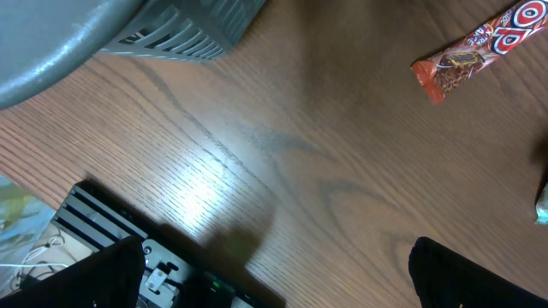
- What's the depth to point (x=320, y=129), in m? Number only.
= 0.33
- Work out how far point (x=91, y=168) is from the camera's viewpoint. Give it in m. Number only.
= 0.34
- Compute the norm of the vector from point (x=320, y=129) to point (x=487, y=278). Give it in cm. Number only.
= 27
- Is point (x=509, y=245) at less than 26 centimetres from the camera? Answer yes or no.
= no
